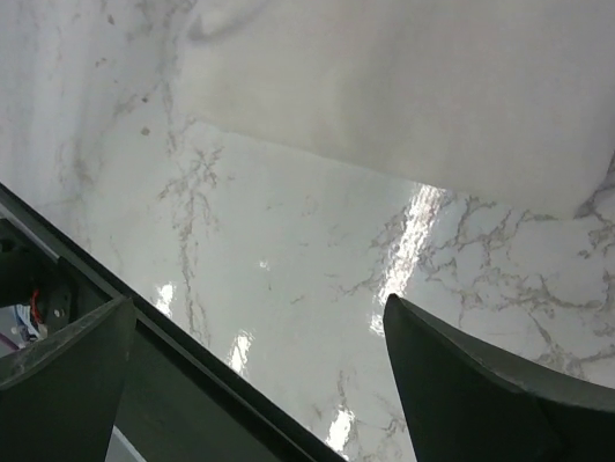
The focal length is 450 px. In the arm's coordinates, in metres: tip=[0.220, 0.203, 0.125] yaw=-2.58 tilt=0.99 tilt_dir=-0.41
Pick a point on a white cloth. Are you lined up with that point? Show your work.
White cloth: at (482, 81)
Spot straight below the gripper: (403, 266)
Gap right in the picture ≈ 0.037 m
Gap up in the picture ≈ 0.087 m
Picture right, in the arm's axes = (cos(yaw), sin(yaw)) = (cos(-2.58), sin(-2.58)) = (-0.846, -0.533)
Picture up, in the arm's axes = (-sin(yaw), cos(yaw)) = (0.533, -0.846)
Move = gap right · picture right + gap up · picture up = 0.037 · (-0.846, -0.533) + 0.087 · (0.533, -0.846) = (0.015, -0.093) m
Goal = tip + move = (0.220, 0.203) + (0.015, -0.093) = (0.235, 0.110) m
Distance to move = √(0.015² + (-0.093)²) = 0.094 m
Lined up (within 0.02 m)? 0.094 ≥ 0.02, so no
